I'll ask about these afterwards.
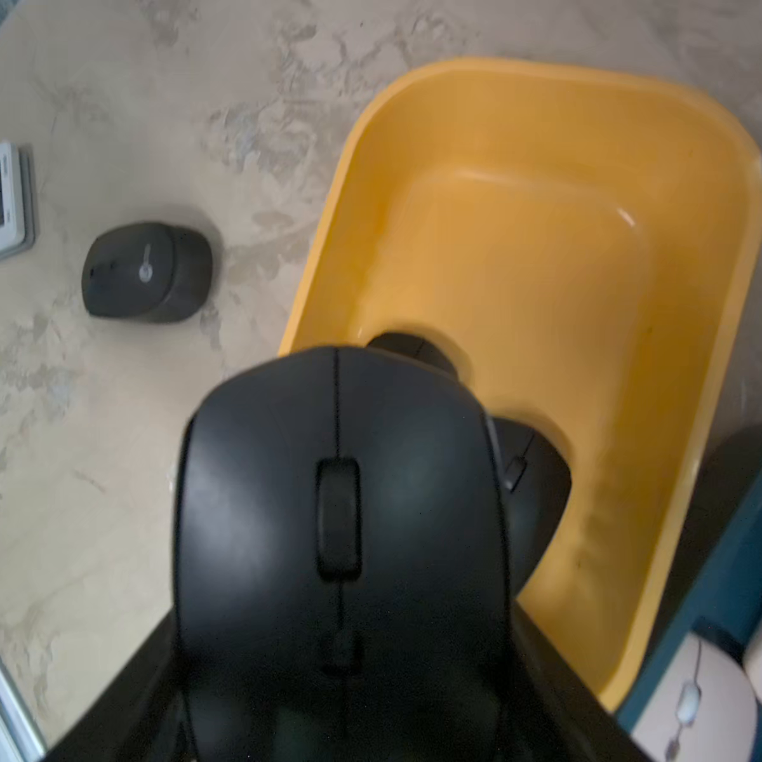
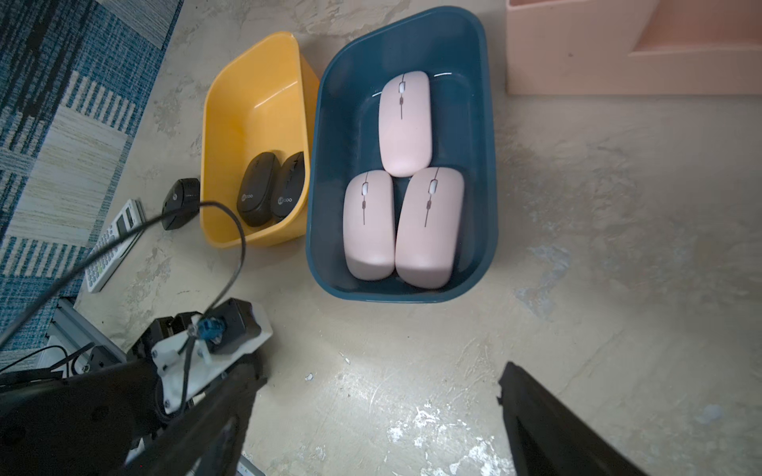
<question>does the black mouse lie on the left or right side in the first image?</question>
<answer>Left</answer>
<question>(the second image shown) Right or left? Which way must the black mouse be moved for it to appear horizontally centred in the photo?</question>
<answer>Right</answer>
